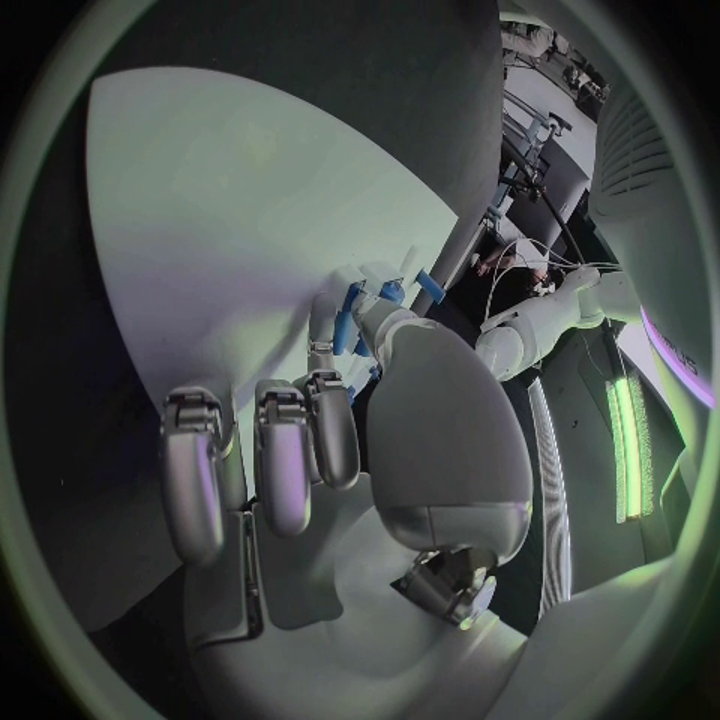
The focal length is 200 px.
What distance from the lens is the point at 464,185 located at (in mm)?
218

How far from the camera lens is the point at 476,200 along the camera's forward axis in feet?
1.071

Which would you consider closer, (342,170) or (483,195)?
(342,170)

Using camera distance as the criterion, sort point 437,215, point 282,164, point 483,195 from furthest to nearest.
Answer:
point 483,195
point 437,215
point 282,164

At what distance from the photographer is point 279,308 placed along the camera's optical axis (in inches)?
3.98

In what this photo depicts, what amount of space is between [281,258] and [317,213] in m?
0.023

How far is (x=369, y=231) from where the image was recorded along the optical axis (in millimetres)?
121

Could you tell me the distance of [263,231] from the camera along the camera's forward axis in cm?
6.7

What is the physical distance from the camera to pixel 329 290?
0.415 feet

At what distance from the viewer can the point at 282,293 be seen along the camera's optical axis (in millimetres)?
96

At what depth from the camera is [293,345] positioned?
13.3 centimetres

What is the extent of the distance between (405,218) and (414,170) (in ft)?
0.110

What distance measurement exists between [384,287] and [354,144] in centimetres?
8.3

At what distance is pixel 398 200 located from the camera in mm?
122

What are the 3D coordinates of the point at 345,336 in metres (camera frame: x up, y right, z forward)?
(0.013, -0.006, 0.144)

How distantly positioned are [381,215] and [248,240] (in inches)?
3.50

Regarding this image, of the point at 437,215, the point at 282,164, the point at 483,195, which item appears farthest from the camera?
the point at 483,195

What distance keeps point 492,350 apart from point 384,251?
11.08 inches

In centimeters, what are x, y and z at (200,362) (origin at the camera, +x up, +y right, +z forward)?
(-0.1, -6.9, 7.5)

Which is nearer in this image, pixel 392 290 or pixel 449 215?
pixel 392 290

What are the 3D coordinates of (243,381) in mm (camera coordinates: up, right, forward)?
(-11, -65, 109)

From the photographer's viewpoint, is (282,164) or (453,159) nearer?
(282,164)

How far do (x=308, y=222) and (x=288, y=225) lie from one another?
0.010 m
